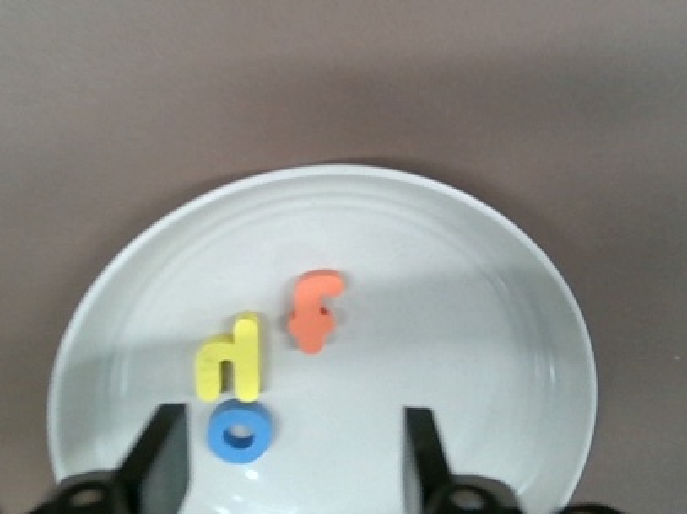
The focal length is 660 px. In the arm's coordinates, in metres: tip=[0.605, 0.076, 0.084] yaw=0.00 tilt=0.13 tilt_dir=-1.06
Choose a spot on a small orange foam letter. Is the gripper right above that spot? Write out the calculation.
Small orange foam letter: at (309, 321)
Where the gripper would land: (295, 314)
Offset right in the image ≈ 0.005 m
Offset up in the image ≈ -0.002 m
Image right, in the arm's axes = (cos(yaw), sin(yaw)) = (cos(0.00), sin(0.00)) = (1.000, 0.000)
Image up, in the arm's axes = (-sin(yaw), cos(yaw)) = (0.000, 1.000)
Move = offset right * image right + offset up * image up = 0.005 * (1.000, 0.000) + (-0.002) * (0.000, 1.000) = (0.005, -0.002) m
Goal = tip + move = (0.605, 0.076) + (0.005, -0.002) = (0.610, 0.074) m
Length of the move = sqrt(0.005^2 + (-0.002)^2) = 0.005 m
Lined up (within 0.02 m)? 0.005 < 0.02, so yes
